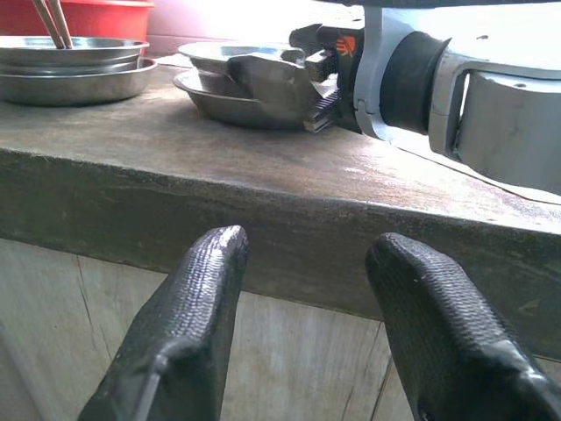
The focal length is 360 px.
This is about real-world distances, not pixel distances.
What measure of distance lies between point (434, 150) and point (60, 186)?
22.4 centimetres

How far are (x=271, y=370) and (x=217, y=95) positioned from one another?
0.227 m

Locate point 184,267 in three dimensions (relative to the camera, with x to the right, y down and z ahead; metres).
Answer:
(-0.020, 0.012, 0.072)

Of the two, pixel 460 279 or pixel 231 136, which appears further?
pixel 231 136

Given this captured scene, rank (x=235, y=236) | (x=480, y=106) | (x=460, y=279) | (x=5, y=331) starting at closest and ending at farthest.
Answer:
(x=460, y=279) → (x=235, y=236) → (x=480, y=106) → (x=5, y=331)

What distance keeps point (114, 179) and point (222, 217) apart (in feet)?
0.233

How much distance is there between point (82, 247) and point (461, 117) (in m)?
0.249

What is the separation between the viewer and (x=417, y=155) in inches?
10.07

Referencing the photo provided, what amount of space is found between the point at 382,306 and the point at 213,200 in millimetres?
132

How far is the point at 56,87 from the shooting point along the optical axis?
30.6 cm

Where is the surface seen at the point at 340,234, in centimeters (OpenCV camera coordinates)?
(3.1, 1.5, 19.3)

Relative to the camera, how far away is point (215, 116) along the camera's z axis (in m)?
0.296

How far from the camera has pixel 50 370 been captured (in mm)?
396

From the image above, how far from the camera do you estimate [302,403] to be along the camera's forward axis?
1.009 ft

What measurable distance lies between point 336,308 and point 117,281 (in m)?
0.183

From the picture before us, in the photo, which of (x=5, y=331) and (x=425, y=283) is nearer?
(x=425, y=283)

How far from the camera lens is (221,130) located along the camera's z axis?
0.934 ft

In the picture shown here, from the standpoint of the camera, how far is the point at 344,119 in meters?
0.202

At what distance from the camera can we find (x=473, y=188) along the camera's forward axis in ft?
0.684

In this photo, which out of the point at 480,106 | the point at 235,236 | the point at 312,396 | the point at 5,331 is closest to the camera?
the point at 235,236

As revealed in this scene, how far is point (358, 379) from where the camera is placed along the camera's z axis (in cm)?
27.6

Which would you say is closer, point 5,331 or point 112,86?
point 112,86

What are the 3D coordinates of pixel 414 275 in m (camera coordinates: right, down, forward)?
(0.028, 0.015, 0.076)
